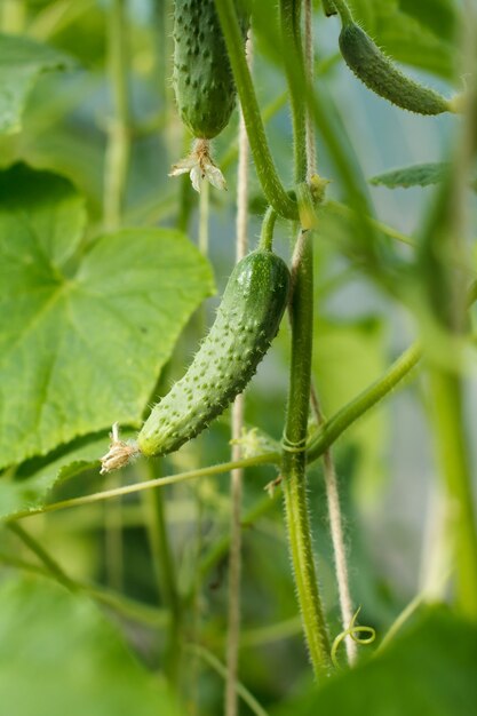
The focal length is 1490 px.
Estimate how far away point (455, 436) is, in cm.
48.8
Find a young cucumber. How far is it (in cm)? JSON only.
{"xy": [222, 355], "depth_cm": 60.7}
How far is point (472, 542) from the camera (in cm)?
49.6
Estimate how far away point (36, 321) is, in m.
0.790
